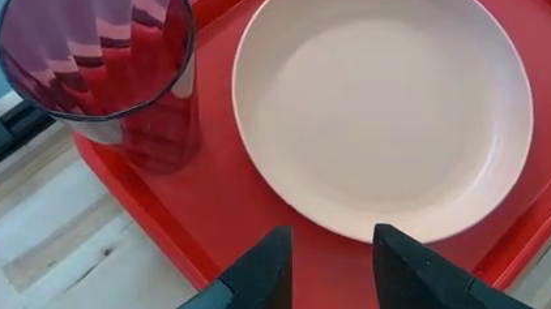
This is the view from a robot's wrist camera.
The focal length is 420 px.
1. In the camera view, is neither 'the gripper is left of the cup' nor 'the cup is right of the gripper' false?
no
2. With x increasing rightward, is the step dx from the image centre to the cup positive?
no
